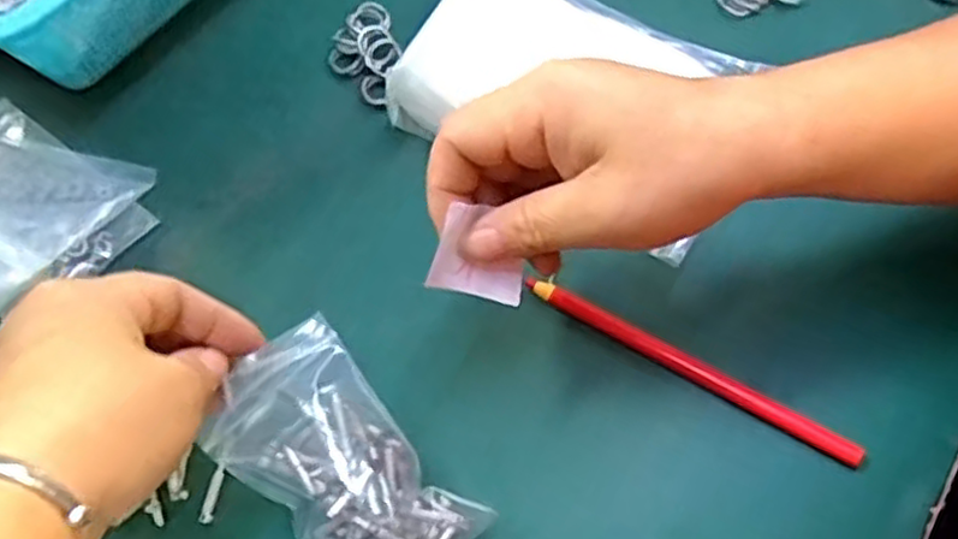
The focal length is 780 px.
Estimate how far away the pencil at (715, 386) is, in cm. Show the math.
Edge pixels: (525, 282), (865, 463)
Physical span across the view ≈ 17.4 cm
Span in the image = √((865 - 525)² + (463 - 282)²) = 385 px
Distance = focal length × physical span / span in the image = 780 × 17.4 / 385 = 35.3 cm
